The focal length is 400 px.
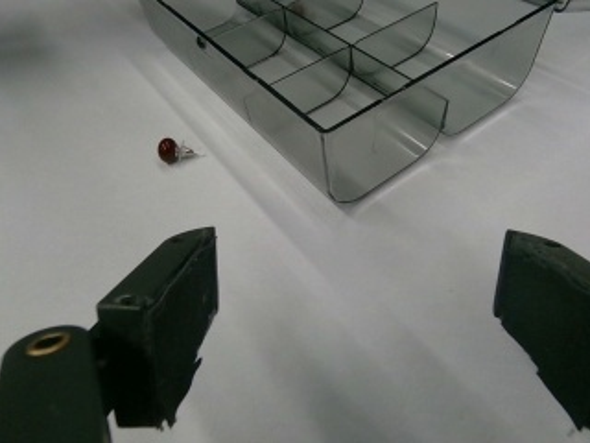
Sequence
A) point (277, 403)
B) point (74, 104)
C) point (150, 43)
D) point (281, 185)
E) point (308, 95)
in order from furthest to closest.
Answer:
point (150, 43) → point (74, 104) → point (308, 95) → point (281, 185) → point (277, 403)

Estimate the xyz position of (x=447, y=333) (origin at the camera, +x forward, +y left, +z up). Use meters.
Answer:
(0.127, -0.049, -0.036)

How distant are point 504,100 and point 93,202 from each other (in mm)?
200

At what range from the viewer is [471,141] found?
17.8 centimetres

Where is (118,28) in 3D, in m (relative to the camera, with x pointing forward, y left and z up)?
(0.293, 0.126, 0.139)

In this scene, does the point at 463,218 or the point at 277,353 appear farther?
the point at 463,218

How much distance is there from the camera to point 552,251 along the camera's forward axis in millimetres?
74

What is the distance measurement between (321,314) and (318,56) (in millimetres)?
158

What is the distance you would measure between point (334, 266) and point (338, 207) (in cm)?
2.8

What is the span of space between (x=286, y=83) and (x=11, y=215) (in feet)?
0.484

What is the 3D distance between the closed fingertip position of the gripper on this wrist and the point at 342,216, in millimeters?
51

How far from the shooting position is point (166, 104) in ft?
0.743

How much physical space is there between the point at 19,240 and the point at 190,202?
75mm

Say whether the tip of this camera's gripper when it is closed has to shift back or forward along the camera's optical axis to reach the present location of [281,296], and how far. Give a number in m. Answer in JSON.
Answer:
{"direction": "forward", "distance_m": 0.032}

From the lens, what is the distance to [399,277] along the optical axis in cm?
14.1

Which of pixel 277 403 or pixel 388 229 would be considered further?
pixel 388 229

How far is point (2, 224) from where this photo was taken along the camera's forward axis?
186mm

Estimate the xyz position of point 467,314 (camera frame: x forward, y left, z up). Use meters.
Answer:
(0.130, -0.057, -0.031)

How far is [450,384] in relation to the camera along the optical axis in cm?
11.7

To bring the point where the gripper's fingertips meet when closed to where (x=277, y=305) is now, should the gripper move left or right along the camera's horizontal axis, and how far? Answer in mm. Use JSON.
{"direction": "left", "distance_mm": 21}

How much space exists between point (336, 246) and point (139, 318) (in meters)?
0.103

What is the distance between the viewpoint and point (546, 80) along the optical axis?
198mm

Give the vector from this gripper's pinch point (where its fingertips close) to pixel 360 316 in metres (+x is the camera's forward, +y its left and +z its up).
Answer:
(0.023, -0.007, -0.026)

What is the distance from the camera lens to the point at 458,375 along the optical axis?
11.8 centimetres

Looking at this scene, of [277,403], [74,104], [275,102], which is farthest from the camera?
[74,104]

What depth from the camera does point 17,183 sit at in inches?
7.97
